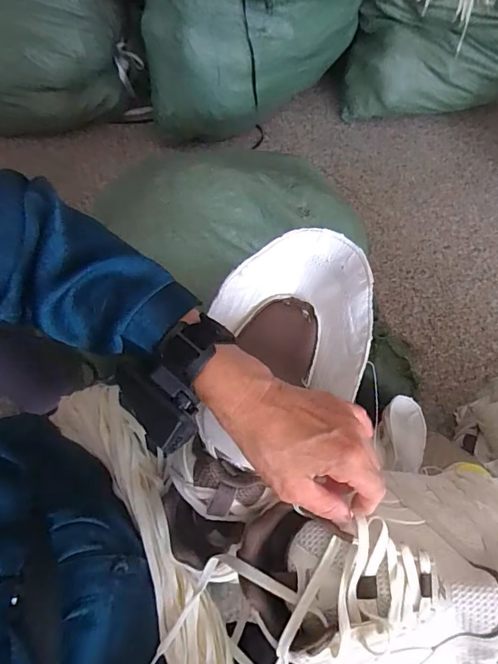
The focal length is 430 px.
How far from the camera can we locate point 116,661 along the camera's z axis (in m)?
0.334

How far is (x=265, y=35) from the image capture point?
1098 mm

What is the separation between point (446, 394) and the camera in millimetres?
948

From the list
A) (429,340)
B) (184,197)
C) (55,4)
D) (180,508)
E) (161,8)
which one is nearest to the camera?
(180,508)

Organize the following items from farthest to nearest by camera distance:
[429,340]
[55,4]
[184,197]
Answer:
[55,4] → [429,340] → [184,197]

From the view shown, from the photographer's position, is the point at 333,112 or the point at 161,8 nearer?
the point at 161,8

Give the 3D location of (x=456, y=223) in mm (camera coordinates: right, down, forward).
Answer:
(596, -312, 1163)

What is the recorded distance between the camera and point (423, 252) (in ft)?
3.710

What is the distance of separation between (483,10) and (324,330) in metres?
1.213

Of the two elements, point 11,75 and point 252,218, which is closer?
point 252,218

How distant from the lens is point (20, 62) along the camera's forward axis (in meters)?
1.295

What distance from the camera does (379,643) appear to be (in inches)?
12.09

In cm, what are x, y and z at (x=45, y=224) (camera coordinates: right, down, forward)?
(-13.5, -7.4, 31.2)

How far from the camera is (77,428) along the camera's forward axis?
498 millimetres

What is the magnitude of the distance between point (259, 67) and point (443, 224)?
2.201 feet

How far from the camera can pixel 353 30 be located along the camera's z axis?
4.042 feet

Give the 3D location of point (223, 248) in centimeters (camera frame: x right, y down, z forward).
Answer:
(-3.5, -13.3, 68.8)

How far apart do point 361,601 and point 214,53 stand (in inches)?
49.04

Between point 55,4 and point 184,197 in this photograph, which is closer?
point 184,197

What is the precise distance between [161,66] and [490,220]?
1038 millimetres

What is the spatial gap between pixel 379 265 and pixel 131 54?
0.993m

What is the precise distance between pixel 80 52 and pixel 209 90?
368 mm

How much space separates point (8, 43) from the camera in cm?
128.9
